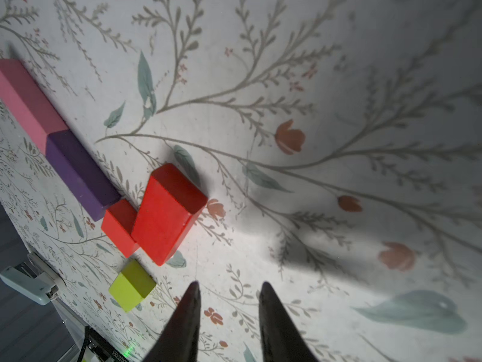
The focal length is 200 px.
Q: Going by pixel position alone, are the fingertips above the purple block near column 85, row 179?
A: no
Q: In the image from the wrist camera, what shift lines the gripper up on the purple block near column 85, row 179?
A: left: 10.3 cm and up: 2.4 cm
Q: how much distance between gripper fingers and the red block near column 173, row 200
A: about 5.0 cm
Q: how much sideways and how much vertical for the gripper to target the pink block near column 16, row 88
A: left: 14.9 cm and up: 7.7 cm
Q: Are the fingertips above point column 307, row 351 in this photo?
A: yes
